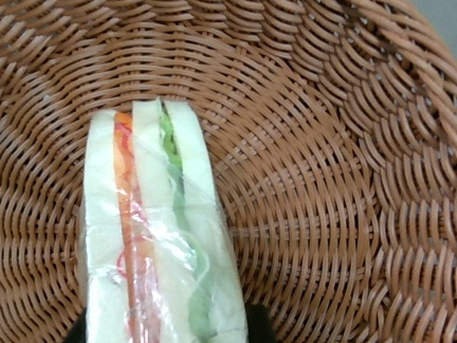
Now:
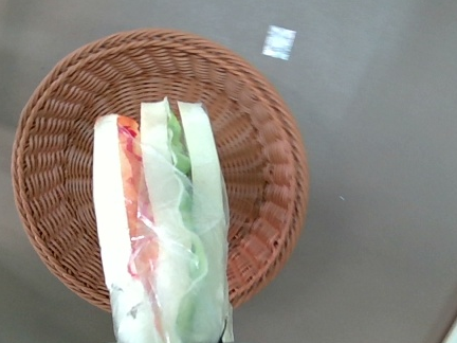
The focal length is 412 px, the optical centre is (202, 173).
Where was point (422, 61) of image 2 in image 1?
out of view
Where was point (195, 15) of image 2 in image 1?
out of view
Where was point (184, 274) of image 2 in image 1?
moved
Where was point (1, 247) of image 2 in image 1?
out of view
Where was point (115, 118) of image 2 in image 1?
moved
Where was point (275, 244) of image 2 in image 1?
out of view
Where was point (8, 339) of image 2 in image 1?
out of view
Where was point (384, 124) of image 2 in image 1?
out of view
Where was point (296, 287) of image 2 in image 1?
out of view
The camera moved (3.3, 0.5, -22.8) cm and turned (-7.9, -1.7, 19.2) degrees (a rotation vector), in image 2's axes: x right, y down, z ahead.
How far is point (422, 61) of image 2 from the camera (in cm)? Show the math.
Same point in image 1: out of view, so can't triangulate
Depth by eye: about 40.9 cm
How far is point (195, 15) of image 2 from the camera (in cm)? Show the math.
Same point in image 1: out of view, so can't triangulate
Depth by eye: about 42.0 cm
